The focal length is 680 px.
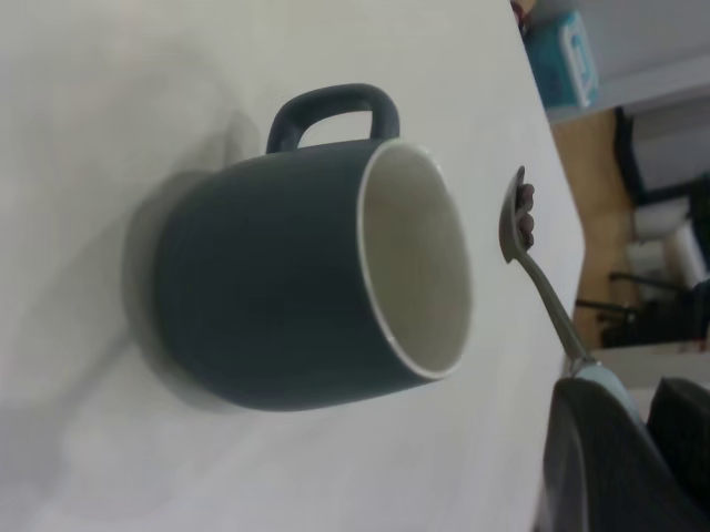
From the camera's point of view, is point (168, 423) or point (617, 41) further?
point (617, 41)

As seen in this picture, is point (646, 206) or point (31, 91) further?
point (646, 206)

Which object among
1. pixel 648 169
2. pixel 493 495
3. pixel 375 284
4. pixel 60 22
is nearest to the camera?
pixel 60 22

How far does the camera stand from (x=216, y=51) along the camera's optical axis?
28.2 centimetres

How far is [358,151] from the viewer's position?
20.5 centimetres

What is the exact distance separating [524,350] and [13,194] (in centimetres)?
43.2

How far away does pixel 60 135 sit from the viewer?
214 mm

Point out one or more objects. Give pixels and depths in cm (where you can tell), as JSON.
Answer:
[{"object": "cup", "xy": [265, 299], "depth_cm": 20.2}, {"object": "spoon", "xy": [523, 221]}]

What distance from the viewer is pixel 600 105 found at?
1.515 m

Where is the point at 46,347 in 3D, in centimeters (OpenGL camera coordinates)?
(-9.2, -2.2, -20.0)

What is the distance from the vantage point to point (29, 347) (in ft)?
0.644

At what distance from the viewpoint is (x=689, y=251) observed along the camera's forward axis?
3803 millimetres

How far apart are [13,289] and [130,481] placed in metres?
0.070

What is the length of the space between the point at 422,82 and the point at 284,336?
11.88 inches

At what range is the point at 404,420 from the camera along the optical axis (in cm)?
37.0

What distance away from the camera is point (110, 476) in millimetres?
212

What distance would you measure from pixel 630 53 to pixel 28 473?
4.888ft

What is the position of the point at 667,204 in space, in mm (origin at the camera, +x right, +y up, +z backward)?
(1849, 422, -4164)
